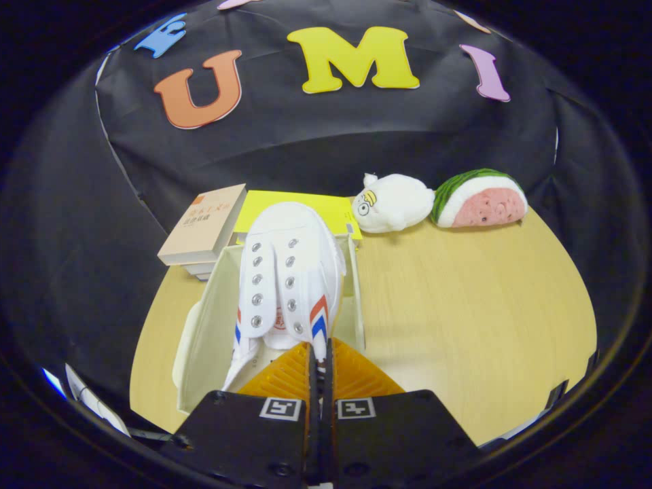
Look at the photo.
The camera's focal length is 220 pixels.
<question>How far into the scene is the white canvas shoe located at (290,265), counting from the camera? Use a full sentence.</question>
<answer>The z-distance from the camera to the white canvas shoe located at (290,265) is 6.1 inches.</answer>
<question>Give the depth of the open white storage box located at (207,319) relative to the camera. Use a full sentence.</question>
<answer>The depth of the open white storage box located at (207,319) is 8.9 inches.</answer>
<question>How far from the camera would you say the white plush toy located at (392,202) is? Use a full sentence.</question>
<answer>Relative to the camera, the white plush toy located at (392,202) sits at a depth of 17.1 inches.</answer>
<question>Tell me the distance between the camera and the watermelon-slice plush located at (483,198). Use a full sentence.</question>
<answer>Measured from the camera, the watermelon-slice plush located at (483,198) is 15.5 inches away.</answer>
